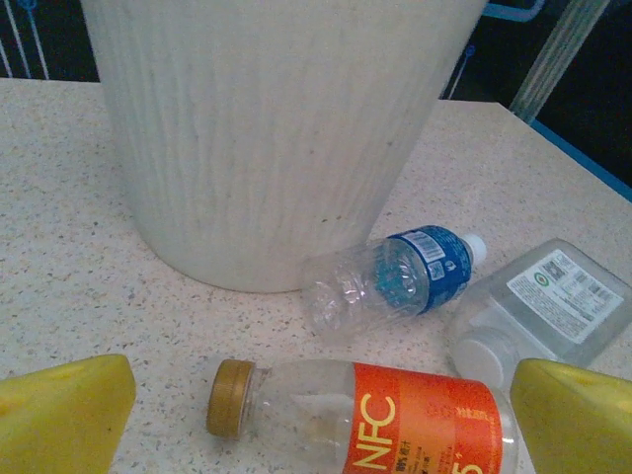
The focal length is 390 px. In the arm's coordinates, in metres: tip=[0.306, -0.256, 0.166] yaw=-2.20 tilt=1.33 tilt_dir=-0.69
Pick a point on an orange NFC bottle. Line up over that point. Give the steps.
Orange NFC bottle: at (346, 417)
Going straight down, the gripper lands: below the picture
Offset right in the picture ~ 0.036 m
Offset up in the picture ~ 0.037 m
Picture right, in the arm's axes = (cos(yaw), sin(yaw)) = (cos(-2.20), sin(-2.20)) = (-0.589, -0.808)
Picture up, in the arm's axes = (-sin(yaw), cos(yaw)) = (0.808, -0.589)
Move = offset right * picture right + offset up * picture up = 0.036 * (-0.589, -0.808) + 0.037 * (0.808, -0.589) = (0.009, -0.051) m
Target = tip + move = (0.306, -0.256) + (0.009, -0.051) = (0.315, -0.307) m
Distance to move = sqrt(0.009**2 + (-0.051)**2) = 0.052 m
Already lined up (within 0.02 m)? 0.052 >= 0.02, so no
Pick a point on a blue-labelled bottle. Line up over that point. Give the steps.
Blue-labelled bottle: at (376, 283)
Going straight down, the gripper lands: below the picture
Offset right in the picture ~ 0.058 m
Offset up in the picture ~ 0.123 m
Picture right, in the arm's axes = (cos(yaw), sin(yaw)) = (cos(-2.20), sin(-2.20)) = (-0.589, -0.808)
Picture up, in the arm's axes = (-sin(yaw), cos(yaw)) = (0.808, -0.589)
Move = offset right * picture right + offset up * picture up = 0.058 * (-0.589, -0.808) + 0.123 * (0.808, -0.589) = (0.065, -0.119) m
Target = tip + move = (0.306, -0.256) + (0.065, -0.119) = (0.371, -0.375) m
Distance to move = sqrt(0.065**2 + (-0.119)**2) = 0.136 m
Already lined up (within 0.02 m)? 0.136 >= 0.02, so no
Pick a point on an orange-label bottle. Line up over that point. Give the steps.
Orange-label bottle: at (420, 424)
Going straight down, the gripper lands: below the picture
Offset right in the picture ~ 0.073 m
Offset up in the picture ~ 0.034 m
Picture right, in the arm's axes = (cos(yaw), sin(yaw)) = (cos(-2.20), sin(-2.20)) = (-0.589, -0.808)
Picture up, in the arm's axes = (-sin(yaw), cos(yaw)) = (0.808, -0.589)
Move = offset right * picture right + offset up * picture up = 0.073 * (-0.589, -0.808) + 0.034 * (0.808, -0.589) = (-0.016, -0.079) m
Target = tip + move = (0.306, -0.256) + (-0.016, -0.079) = (0.290, -0.335) m
Distance to move = sqrt((-0.016)**2 + (-0.079)**2) = 0.081 m
Already lined up (within 0.02 m)? 0.081 >= 0.02, so no
